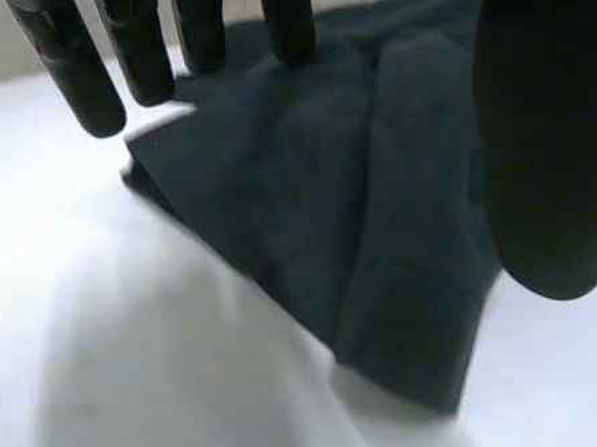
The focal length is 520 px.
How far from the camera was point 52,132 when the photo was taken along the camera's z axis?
506 millimetres

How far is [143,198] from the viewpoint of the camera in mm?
415

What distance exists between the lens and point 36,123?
1.716 ft

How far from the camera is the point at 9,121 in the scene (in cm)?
53.0

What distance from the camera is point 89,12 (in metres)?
0.634

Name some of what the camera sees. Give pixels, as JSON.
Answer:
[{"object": "shorts", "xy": [329, 200]}]
